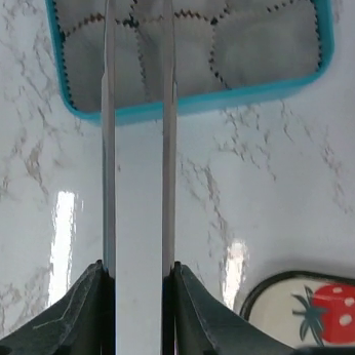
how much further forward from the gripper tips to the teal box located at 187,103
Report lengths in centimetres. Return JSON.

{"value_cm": 15.3}

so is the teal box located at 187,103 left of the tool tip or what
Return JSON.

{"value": false}

